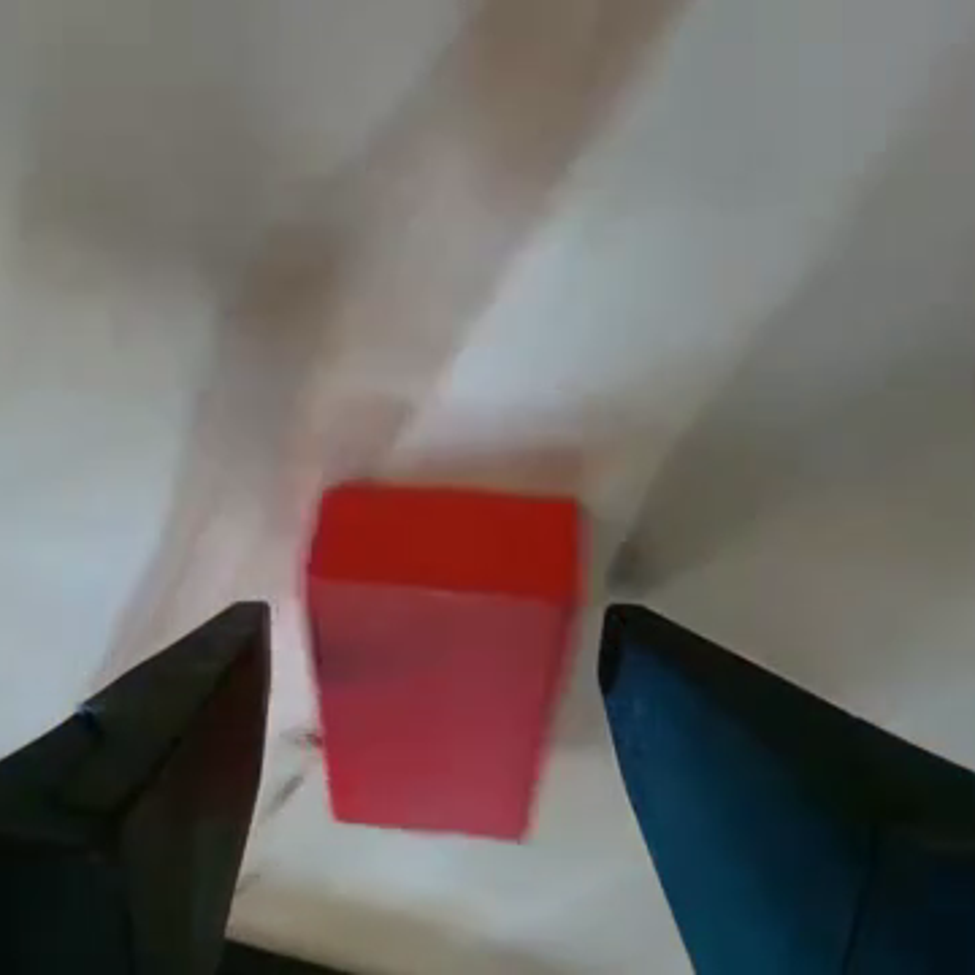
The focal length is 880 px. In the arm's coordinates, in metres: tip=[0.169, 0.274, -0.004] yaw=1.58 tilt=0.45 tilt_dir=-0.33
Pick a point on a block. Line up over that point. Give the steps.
Block: at (431, 651)
Going straight down, the gripper lands at: (452, 648)
Gap right in the picture ≈ -0.003 m
Gap up in the picture ≈ 0.006 m
Picture right, in the arm's axes = (cos(yaw), sin(yaw)) = (cos(1.58), sin(1.58)) = (-0.009, 1.000)
Picture up, in the arm's axes = (-sin(yaw), cos(yaw)) = (-1.000, -0.009)
Move = gap right * picture right + gap up * picture up = -0.003 * (-0.009, 1.000) + 0.006 * (-1.000, -0.009) = (-0.006, -0.003) m
Goal = tip + move = (0.169, 0.274) + (-0.006, -0.003) = (0.163, 0.271) m
Distance to move = sqrt((-0.006)^2 + (-0.003)^2) = 0.007 m
Lined up before moving (within 0.02 m)? 0.007 < 0.02, so yes
